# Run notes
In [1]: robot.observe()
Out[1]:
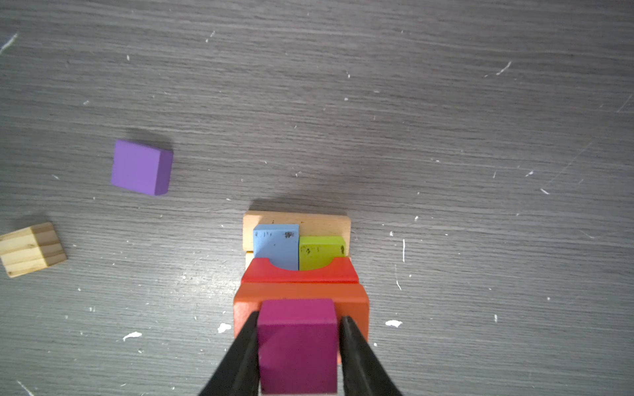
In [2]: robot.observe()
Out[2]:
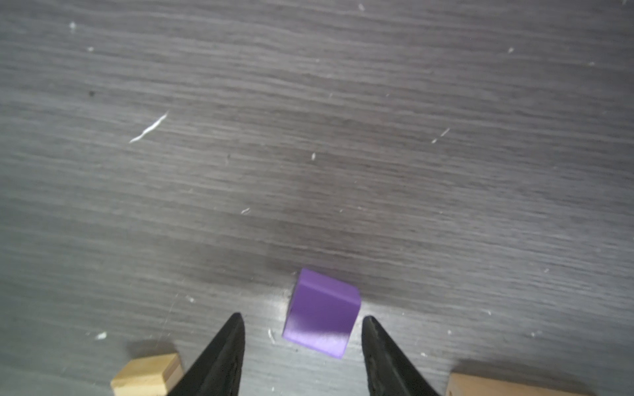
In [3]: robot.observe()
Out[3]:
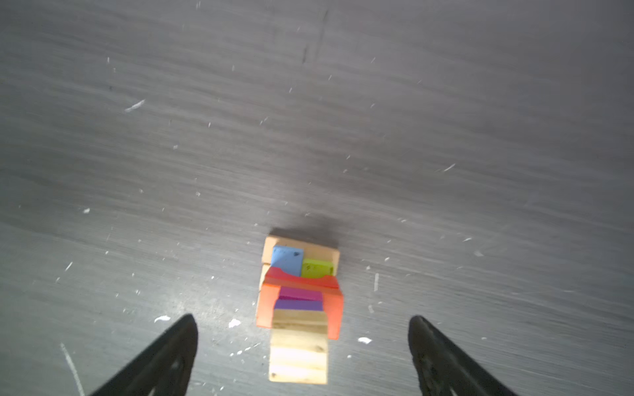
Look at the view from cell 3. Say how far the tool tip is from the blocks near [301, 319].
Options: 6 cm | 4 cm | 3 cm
3 cm
